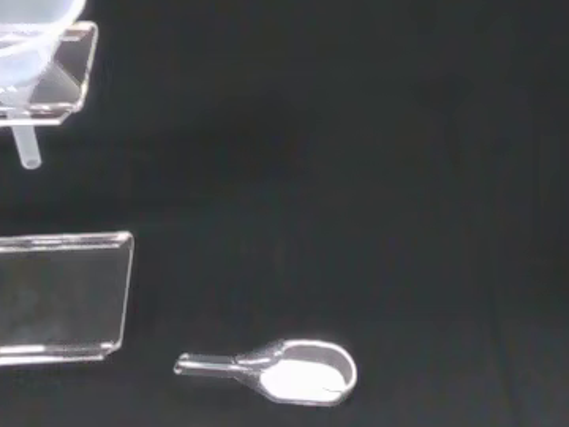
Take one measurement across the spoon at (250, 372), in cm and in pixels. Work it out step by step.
Actual size ≈ 10.9 cm
Opposite edges: (174, 372), (357, 372)
Size in the image = 357 − 174 = 183 px
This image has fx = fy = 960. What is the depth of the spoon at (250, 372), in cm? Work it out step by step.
Depth = focal length × actual size / size in the image = 960 × 10.9 / 183 = 57.2 cm
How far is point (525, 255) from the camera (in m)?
0.65
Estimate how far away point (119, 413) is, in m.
0.55
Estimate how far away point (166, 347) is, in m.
0.59
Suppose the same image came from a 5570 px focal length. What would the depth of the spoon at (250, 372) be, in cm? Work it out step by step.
Depth = focal length × actual size / size in the image = 5570 × 10.9 / 183 = 331.8 cm
